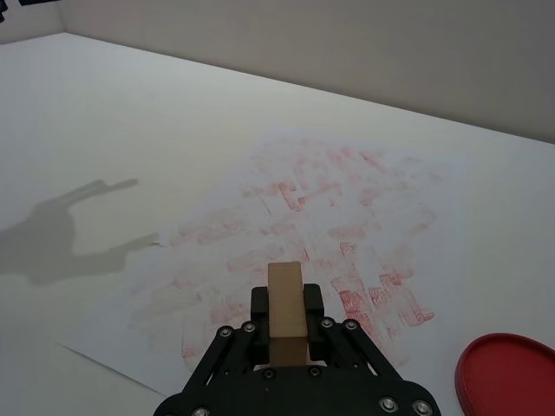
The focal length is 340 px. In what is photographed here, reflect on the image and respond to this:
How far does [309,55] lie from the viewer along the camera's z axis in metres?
0.462

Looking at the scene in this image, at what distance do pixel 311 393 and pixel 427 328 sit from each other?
0.396 ft

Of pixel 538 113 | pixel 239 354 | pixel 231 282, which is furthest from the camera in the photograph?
pixel 538 113

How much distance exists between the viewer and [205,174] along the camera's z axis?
0.317m

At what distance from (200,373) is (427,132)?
1.154 ft

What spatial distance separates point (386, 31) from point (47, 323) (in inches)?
16.71

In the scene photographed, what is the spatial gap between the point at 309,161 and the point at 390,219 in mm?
104

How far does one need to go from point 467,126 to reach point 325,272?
277mm

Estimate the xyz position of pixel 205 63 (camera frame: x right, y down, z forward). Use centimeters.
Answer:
(-11.7, -24.1, 56.6)

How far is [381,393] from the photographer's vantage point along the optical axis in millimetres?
101

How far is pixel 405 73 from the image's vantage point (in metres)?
0.406

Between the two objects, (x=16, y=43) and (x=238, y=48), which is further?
(x=16, y=43)

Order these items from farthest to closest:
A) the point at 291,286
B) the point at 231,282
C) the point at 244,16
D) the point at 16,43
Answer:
1. the point at 16,43
2. the point at 244,16
3. the point at 231,282
4. the point at 291,286

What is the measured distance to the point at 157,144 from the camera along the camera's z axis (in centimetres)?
36.2

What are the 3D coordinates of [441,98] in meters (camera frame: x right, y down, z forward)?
(0.194, -0.129, 0.399)

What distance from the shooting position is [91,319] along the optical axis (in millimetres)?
199

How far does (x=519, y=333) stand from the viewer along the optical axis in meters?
0.191

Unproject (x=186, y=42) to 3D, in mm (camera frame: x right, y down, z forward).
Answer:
(-151, -277, 565)

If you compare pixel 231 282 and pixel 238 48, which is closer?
pixel 231 282

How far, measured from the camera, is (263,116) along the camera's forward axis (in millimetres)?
412

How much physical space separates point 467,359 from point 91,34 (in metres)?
0.821

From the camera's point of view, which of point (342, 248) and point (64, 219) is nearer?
point (342, 248)

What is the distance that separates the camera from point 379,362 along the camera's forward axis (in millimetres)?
126
